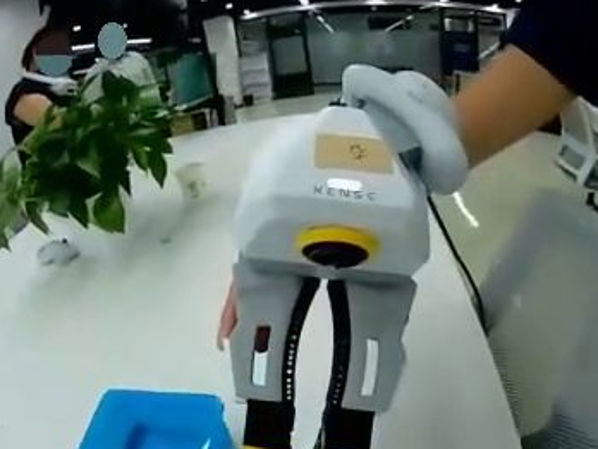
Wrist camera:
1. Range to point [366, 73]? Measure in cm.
The camera is 13.1 centimeters from point [366, 73].
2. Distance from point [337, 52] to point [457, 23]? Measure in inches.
I get 85.6 inches.
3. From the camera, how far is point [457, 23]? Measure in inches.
Maybe 201.2 inches.
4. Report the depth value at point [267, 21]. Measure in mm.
It's roughly 5650 millimeters from the lens.
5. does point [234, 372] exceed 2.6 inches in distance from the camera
yes
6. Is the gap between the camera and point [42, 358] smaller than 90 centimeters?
yes
